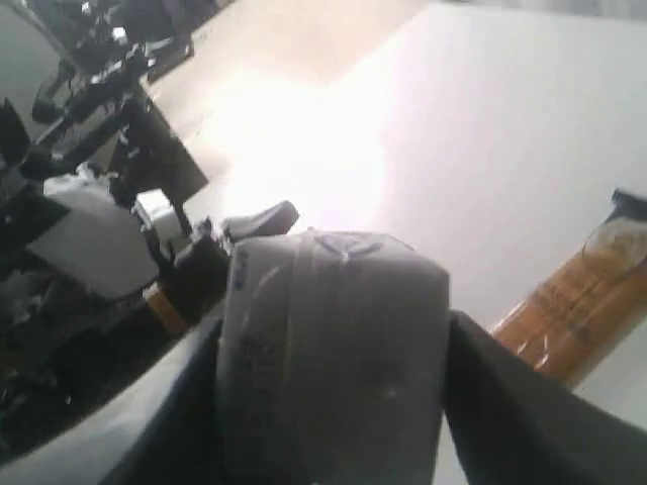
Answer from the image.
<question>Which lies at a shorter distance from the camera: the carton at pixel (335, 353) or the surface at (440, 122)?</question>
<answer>The carton at pixel (335, 353)</answer>
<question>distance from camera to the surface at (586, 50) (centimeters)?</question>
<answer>80.8 cm</answer>
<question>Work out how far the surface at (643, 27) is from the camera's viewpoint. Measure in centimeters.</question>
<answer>83.1 cm</answer>
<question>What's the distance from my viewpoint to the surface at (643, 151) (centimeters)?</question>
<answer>61.6 cm</answer>
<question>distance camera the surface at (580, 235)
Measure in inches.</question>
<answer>22.7 in</answer>
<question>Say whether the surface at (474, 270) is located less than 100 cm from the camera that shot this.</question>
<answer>Yes</answer>
